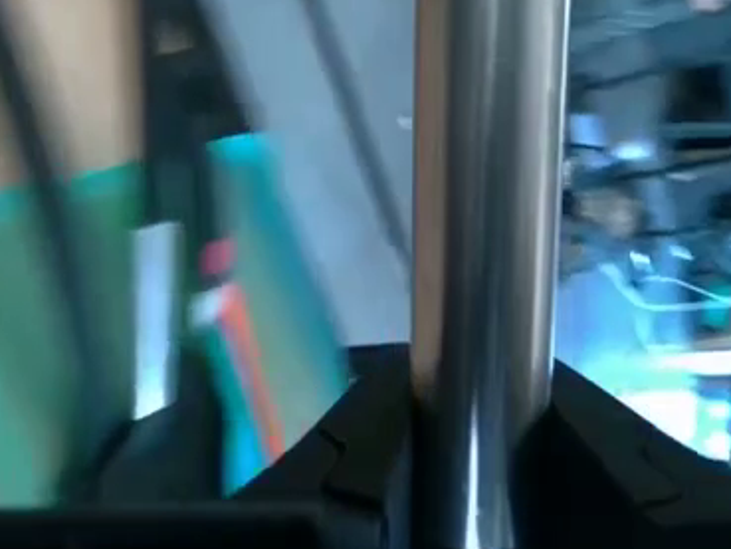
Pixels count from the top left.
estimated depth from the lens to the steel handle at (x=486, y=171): 2.9 inches
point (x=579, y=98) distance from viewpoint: 123.0 inches
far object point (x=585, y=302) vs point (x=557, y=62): point (x=585, y=302)
